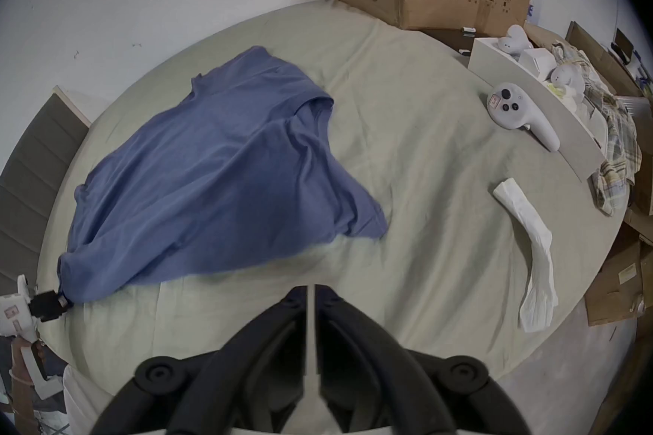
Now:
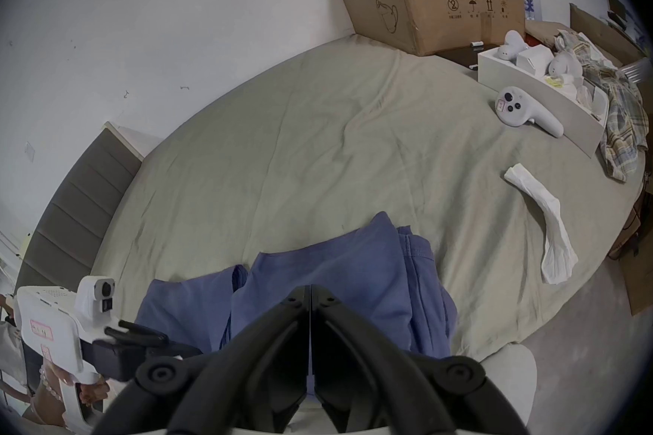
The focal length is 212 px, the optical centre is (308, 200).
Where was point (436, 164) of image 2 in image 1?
[412, 163]
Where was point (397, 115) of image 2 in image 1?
[367, 91]
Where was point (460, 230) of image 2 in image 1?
[433, 258]
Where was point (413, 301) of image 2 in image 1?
hidden
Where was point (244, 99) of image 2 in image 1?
[196, 59]
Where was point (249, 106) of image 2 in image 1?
[198, 67]
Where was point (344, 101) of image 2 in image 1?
[305, 67]
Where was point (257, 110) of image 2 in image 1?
[205, 72]
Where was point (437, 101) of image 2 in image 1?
[418, 81]
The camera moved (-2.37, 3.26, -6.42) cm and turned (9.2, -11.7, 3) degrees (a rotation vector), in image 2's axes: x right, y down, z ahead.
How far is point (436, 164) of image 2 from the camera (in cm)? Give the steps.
In image 1: (412, 163)
Lens distortion: too large to triangulate
Depth by eye ~ 24.2 cm
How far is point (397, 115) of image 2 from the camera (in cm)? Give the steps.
In image 1: (367, 91)
Lens distortion: too large to triangulate
Depth by eye ~ 32.5 cm
